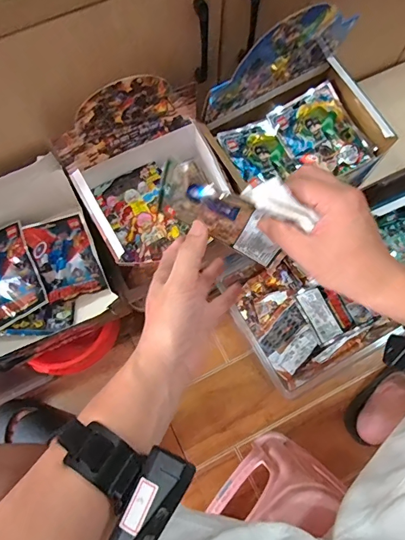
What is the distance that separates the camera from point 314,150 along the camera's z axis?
677 mm

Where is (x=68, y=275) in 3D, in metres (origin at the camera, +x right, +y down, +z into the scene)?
(-0.215, 0.008, 0.662)

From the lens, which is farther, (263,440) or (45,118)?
(263,440)

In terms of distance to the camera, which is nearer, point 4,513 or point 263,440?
point 4,513

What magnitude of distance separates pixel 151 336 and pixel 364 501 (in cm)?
33.1

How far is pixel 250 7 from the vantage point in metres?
0.518

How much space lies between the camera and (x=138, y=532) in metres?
0.283

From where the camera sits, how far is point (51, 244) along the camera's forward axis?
0.676 meters

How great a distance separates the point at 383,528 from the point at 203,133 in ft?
1.773

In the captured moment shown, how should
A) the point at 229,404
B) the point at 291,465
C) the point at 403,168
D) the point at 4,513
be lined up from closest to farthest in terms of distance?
the point at 4,513
the point at 291,465
the point at 403,168
the point at 229,404

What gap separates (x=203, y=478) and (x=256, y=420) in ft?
0.504

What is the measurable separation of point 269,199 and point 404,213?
606 millimetres

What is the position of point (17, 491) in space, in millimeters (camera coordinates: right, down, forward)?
(-129, 155, 288)

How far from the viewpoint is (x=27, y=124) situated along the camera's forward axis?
56.2cm

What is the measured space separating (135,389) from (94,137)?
368 millimetres

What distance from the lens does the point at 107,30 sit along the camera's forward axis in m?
0.478

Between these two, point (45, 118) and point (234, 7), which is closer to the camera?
point (234, 7)

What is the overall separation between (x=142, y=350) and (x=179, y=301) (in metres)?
0.052

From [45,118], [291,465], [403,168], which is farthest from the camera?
[403,168]

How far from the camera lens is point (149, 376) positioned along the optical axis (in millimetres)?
333

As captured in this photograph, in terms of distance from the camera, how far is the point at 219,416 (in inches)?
33.00

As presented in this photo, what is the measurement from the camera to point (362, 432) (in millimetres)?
792

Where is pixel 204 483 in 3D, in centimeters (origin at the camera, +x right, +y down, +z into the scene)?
(0.5, 42.1, 81.6)
